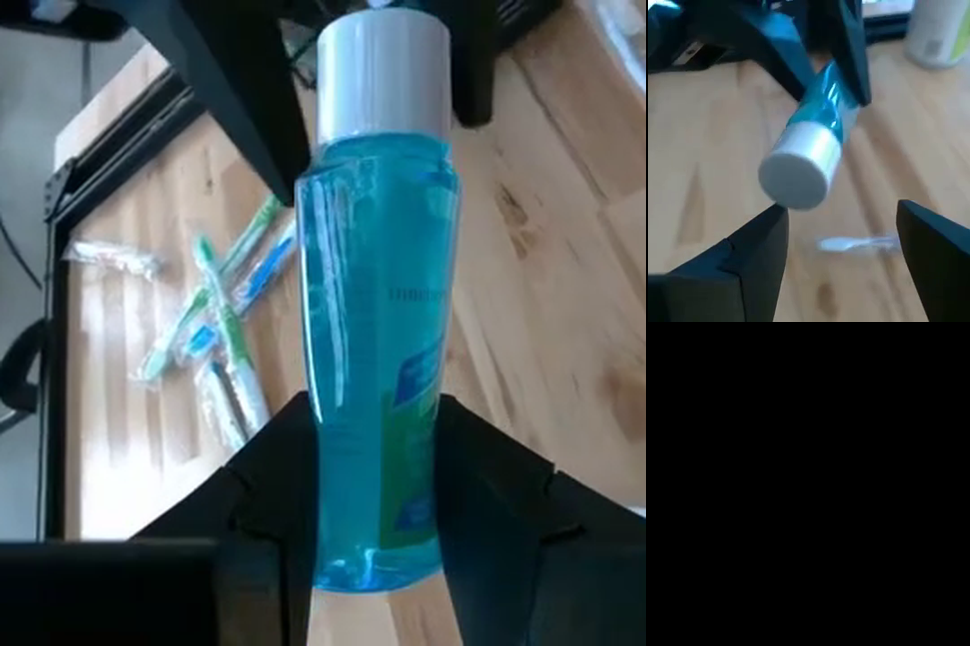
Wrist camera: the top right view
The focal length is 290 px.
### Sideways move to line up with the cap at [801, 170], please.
I'd say 16 mm to the left.

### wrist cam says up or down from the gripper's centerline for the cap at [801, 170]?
Camera frame says up.

